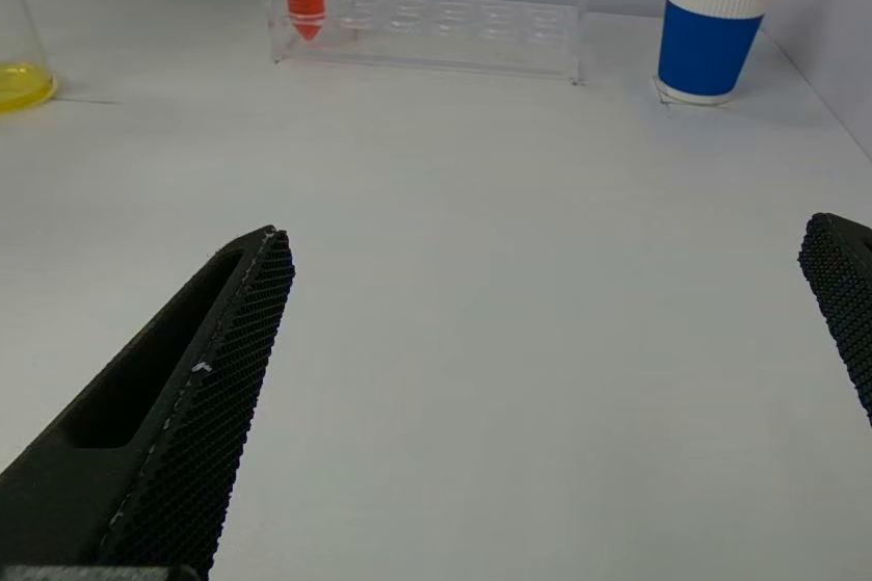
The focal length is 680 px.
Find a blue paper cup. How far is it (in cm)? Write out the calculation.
Location: (713, 7)
Opposite edges: (664, 24), (755, 34)
Size in pixels = √((755 − 664)² + (34 − 24)²) = 92 px
Real size ≈ 6.3 cm
Depth = focal length × real size / size in pixels = 680 × 6.3 / 92 = 46.6 cm
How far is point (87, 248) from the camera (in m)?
0.329
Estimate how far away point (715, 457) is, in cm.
25.9
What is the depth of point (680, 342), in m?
0.307
